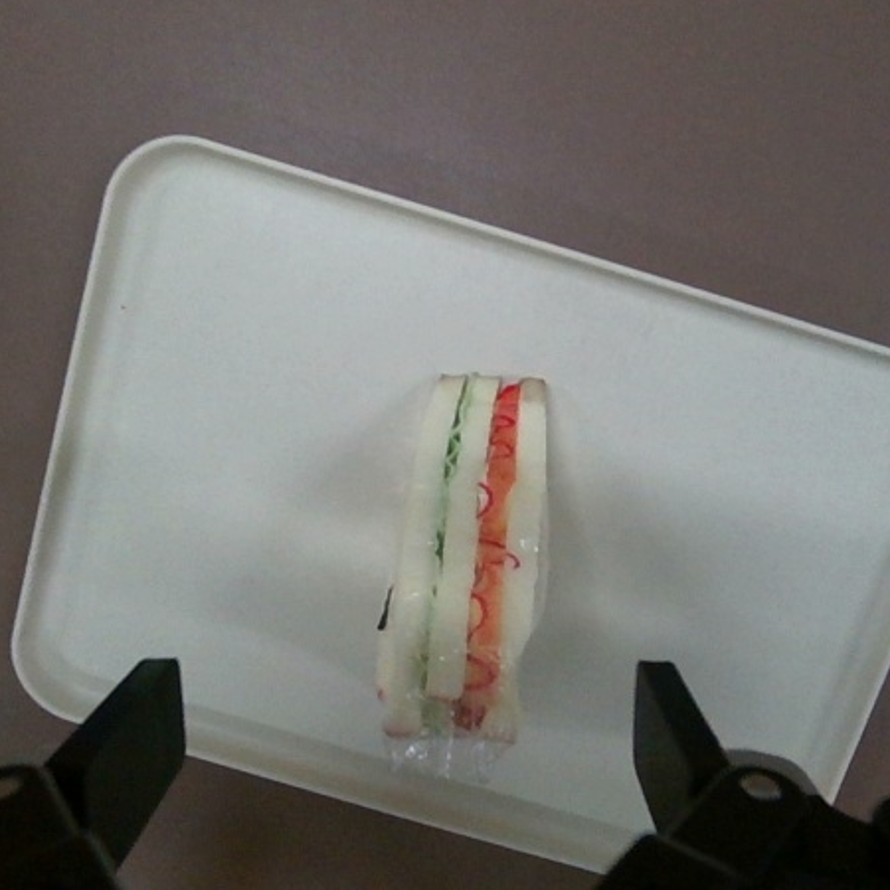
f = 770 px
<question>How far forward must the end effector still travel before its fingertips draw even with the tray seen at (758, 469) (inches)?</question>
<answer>approx. 6.7 inches</answer>
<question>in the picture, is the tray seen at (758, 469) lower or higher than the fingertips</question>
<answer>higher</answer>
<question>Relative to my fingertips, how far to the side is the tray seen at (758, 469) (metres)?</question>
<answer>right: 0.137 metres</answer>
